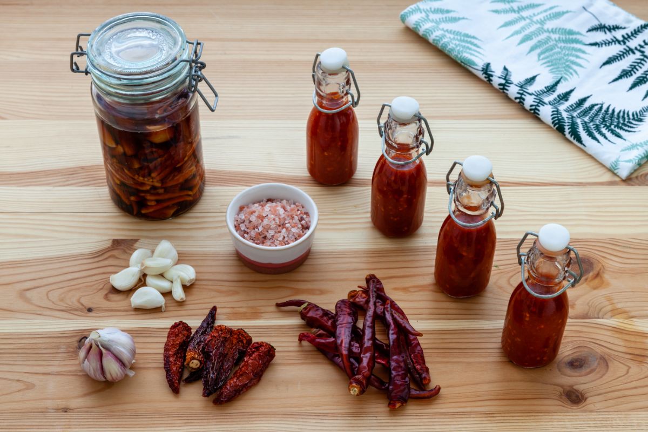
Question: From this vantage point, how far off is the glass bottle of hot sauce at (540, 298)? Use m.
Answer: 0.839 m

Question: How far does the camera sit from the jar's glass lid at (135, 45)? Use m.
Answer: 0.918 m

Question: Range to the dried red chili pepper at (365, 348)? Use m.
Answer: 0.884 m

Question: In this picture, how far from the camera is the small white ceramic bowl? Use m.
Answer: 0.921 m

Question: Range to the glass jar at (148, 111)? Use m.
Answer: 0.912 m

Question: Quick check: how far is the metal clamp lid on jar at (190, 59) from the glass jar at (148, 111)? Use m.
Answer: 0.054 m

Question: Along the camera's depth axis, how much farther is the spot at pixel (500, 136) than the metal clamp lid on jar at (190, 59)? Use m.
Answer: 0.163 m

